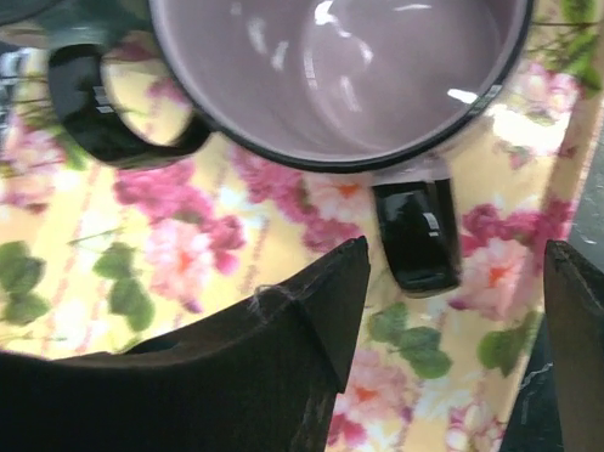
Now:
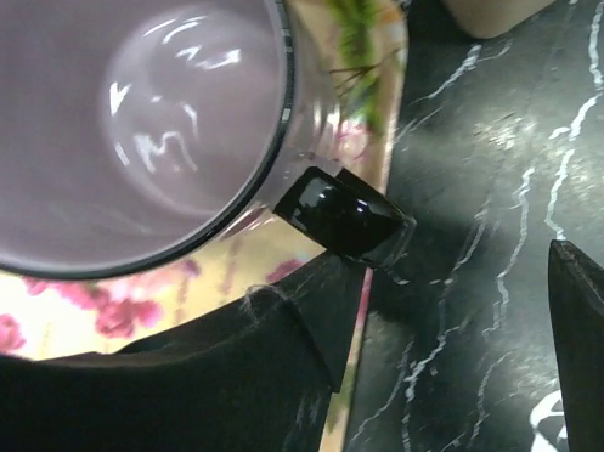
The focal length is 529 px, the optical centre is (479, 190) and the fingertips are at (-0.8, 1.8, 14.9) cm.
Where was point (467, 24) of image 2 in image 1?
out of view
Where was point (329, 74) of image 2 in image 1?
[549, 27]
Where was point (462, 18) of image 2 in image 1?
out of view
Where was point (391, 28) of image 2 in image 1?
out of view
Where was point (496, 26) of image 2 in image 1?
out of view
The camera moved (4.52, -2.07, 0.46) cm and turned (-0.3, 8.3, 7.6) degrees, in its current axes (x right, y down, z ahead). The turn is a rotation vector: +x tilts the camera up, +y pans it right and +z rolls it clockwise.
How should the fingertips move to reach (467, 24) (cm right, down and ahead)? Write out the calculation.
Same point in image 1: out of view, so can't triangulate
Depth ≈ 18.5 cm
Right of the camera = (x − centre x) × depth ÷ focal length = (467 − 479) × 18.5 ÷ 529 = -0.4 cm
Down from the camera = (y − centre y) × depth ÷ focal length = (24 − 190) × 18.5 ÷ 529 = -5.8 cm
Offset = (right, down, depth) − fingertips = (-0.4, -5.8, 18.5) − (-0.8, 1.8, 14.9) = (0.4, -7.6, 3.6) cm
Would closing now pinch that exact spot? no
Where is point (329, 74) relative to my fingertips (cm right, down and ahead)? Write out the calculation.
Same point in image 1: (549, 27)
Lens distortion: small
Corrected for the turn = (549, 27) rotated by (0.3, -8.3, -7.6) degrees = (450, 22)
Parallax in x = 450 − 329 = 121 px
Pixels from centre = 450 − 479 = -29 px
Depth = (focal length × move right − pixels from centre × move ahead) ÷ parallax = (529 × 4.52 − (-29) × 0.46) ÷ 121 = (2391.08 − (-13.34)) ÷ 121 = 2404.42 ÷ 121 = 19.9 cm
Right of the camera = (x − centre x) × depth ÷ focal length = (329 − 479) × 19.9 ÷ 529 = -5.6 cm
Down from the camera = (y − centre y) × depth ÷ focal length = (74 − 190) × 19.9 ÷ 529 = -4.4 cm
Offset = (right, down, depth) − fingertips = (-5.6, -4.4, 19.9) − (-0.8, 1.8, 14.9) = (-4.8, -6.2, 5.0) cm
Would closing now pinch that exact spot? no
